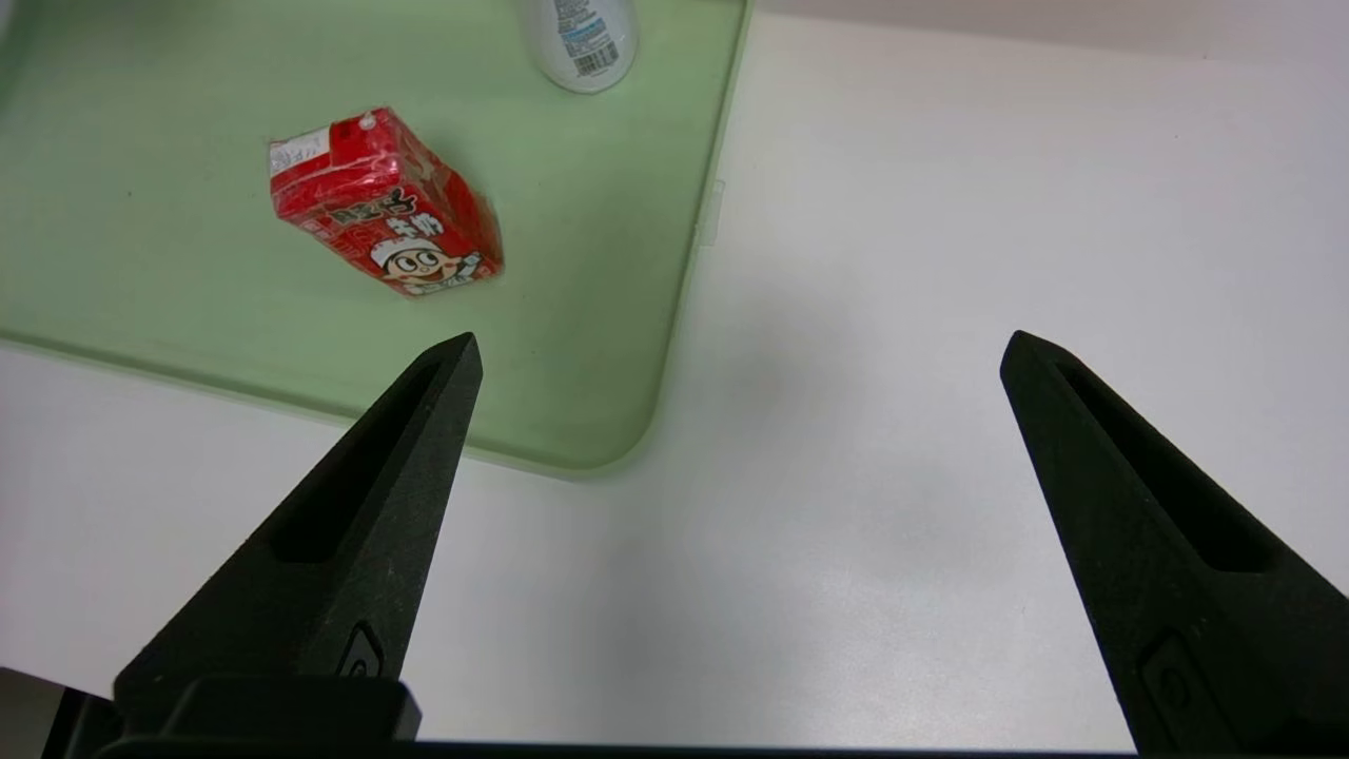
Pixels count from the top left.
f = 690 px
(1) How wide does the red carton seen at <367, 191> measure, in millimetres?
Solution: 52 mm
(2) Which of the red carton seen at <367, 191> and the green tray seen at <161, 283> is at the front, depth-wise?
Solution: the red carton
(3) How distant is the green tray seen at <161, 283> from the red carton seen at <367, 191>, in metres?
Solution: 0.181 m
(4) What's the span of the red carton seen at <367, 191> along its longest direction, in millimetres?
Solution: 85 mm
